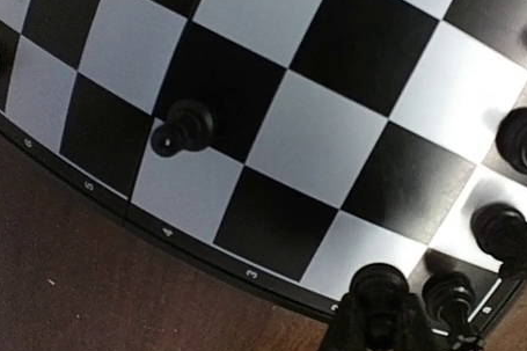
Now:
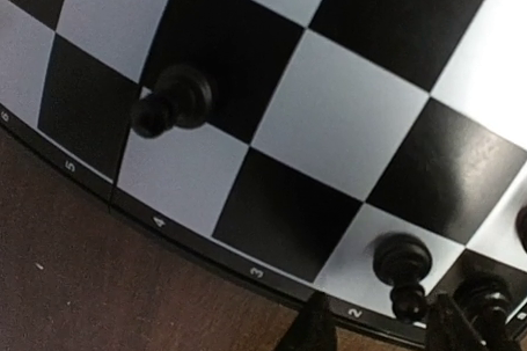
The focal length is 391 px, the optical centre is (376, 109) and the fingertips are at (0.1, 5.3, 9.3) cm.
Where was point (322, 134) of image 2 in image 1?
[303, 154]
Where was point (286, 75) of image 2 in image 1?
[272, 107]
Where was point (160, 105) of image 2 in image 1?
[174, 131]
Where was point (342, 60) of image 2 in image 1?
[316, 94]
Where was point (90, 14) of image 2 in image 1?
[108, 57]
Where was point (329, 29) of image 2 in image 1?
[306, 69]
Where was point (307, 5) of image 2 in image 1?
[287, 50]
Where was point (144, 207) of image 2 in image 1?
[154, 220]
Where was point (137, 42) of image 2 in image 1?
[150, 81]
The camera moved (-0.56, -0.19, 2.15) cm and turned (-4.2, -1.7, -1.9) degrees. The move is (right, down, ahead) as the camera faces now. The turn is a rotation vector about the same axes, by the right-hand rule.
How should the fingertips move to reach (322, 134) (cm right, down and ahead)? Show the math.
Match in image 1: (303, 154)
Lens distortion: small
Without the rotation = (303, 154) rotated by (4.2, 1.7, 1.9) degrees = (314, 123)
Parallax in y = 123 − 134 = -11 px
Pixels from centre = 123 − 109 = 14 px
Depth = (focal length × move down − pixels from centre × move ahead) ÷ parallax = (391 × (-0.19) − 14 × 2.15) ÷ (-11) = (-74.29 − 30.1) ÷ (-11) = -104.39 ÷ (-11) = 9.5 cm
Right of the camera = (x − centre x) × depth ÷ focal length = (322 − 376) × 9.5 ÷ 391 = -1.3 cm
Down from the camera = (y − centre y) × depth ÷ focal length = (134 − 109) × 9.5 ÷ 391 = 0.6 cm
Offset = (right, down, depth) − fingertips = (-1.3, 0.6, 9.5) − (0.1, 5.3, 9.3) = (-1.4, -4.7, 0.2) cm
Would the fingertips close on that exact spot? no
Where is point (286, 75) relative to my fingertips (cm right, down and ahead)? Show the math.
Match in image 1: (272, 107)
Lens distortion: small
Without the rotation = (272, 107) rotated by (4.2, 1.7, 1.9) degrees = (285, 75)
Parallax in x = 285 − 286 = -1 px, too small to triangulate
Depth by eye ≈ 8.6 cm
Right of the camera = (x − centre x) × depth ÷ focal length = (286 − 376) × 8.6 ÷ 391 = -2.0 cm
Down from the camera = (y − centre y) × depth ÷ focal length = (75 − 109) × 8.6 ÷ 391 = -0.7 cm
Offset = (right, down, depth) − fingertips = (-2.0, -0.7, 8.6) − (0.1, 5.3, 9.3) = (-2.1, -6.0, -0.7) cm
Would the fingertips close on that exact spot? no
